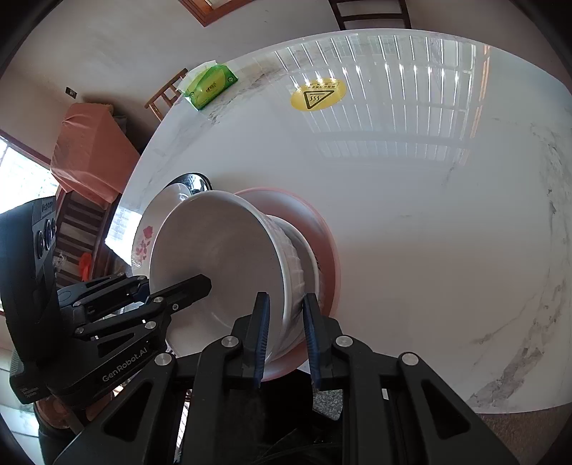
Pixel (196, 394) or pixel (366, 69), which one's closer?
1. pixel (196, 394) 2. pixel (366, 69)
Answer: 1
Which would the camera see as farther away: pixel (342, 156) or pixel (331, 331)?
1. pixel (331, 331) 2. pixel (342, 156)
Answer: 2
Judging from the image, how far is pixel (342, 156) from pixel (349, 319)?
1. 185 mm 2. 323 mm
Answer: 1
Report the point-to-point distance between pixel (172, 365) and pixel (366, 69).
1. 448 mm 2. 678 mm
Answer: 1
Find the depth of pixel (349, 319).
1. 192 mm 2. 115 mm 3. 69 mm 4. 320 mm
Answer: 1
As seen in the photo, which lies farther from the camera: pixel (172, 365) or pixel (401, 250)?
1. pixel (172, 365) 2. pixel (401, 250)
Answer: 2
